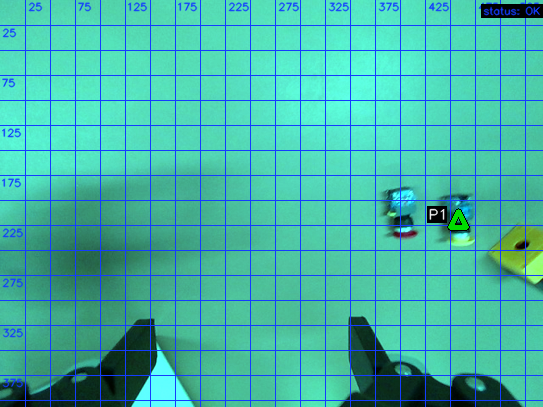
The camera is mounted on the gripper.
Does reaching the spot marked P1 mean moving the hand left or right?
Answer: Right.
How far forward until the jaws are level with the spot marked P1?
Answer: 13.2in.
